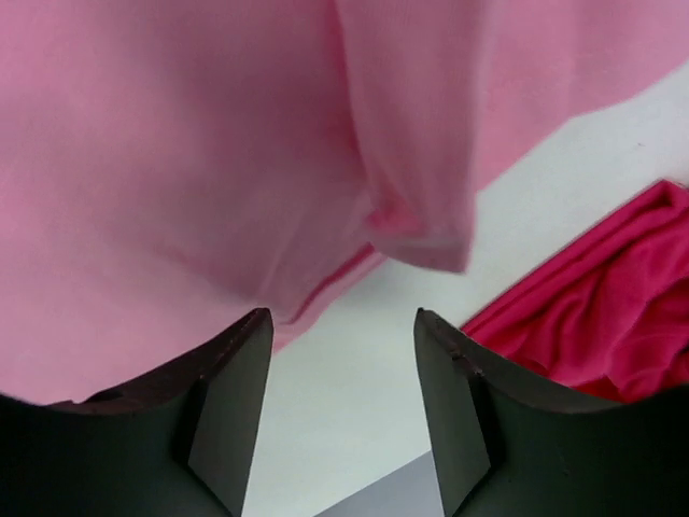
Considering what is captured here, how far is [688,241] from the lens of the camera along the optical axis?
8.09 inches

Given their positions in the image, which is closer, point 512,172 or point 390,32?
point 390,32

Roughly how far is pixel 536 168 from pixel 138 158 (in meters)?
0.137

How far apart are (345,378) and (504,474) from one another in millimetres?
172

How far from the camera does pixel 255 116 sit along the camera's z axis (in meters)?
0.111

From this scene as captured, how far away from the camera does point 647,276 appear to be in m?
0.213

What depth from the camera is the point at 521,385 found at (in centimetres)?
7.8

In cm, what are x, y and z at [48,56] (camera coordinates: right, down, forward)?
(-6.1, -4.2, 8.7)

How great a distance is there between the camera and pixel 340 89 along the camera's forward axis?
113 millimetres

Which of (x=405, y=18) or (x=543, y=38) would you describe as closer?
(x=405, y=18)

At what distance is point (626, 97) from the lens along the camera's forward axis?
144 millimetres

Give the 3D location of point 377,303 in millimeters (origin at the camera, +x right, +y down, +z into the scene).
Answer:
(16, 21, 190)

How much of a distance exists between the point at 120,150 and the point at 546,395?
0.108 m

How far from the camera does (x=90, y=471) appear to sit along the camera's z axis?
0.051 metres

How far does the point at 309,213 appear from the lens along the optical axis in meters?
0.141

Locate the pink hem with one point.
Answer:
(415, 242)

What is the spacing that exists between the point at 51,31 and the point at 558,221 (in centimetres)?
19.1

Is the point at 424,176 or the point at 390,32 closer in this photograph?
the point at 390,32
